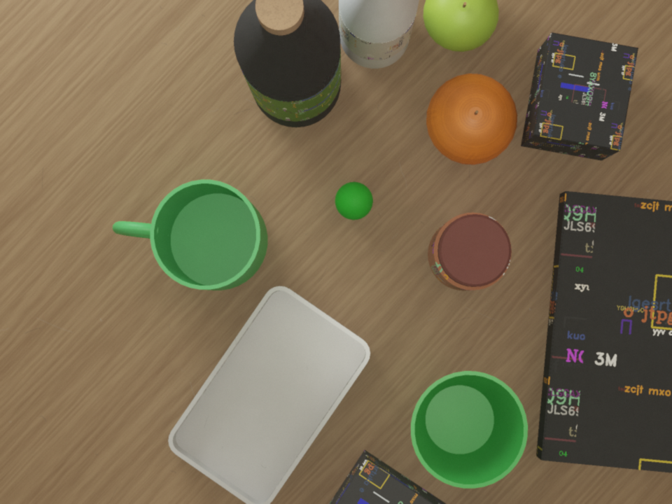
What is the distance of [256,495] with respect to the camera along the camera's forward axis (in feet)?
3.719

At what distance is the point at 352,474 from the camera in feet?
3.607

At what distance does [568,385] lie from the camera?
110.8cm

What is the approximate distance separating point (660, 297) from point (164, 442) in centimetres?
42.9

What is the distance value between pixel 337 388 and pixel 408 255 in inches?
4.96

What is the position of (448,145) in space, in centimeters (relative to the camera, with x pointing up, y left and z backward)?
(8.6, -9.0, -109.2)

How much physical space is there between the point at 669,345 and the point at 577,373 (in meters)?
0.079

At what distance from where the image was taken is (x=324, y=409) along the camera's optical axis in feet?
3.726

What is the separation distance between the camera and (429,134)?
110.8cm

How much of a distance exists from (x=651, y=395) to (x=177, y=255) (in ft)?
1.340

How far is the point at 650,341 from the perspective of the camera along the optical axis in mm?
1109

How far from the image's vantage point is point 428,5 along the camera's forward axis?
1109 mm

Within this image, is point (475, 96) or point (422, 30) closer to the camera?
point (475, 96)

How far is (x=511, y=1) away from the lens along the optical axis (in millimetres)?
1150

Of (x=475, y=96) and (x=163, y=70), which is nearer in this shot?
(x=475, y=96)

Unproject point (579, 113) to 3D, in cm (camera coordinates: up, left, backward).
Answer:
(10.9, -19.2, -106.6)
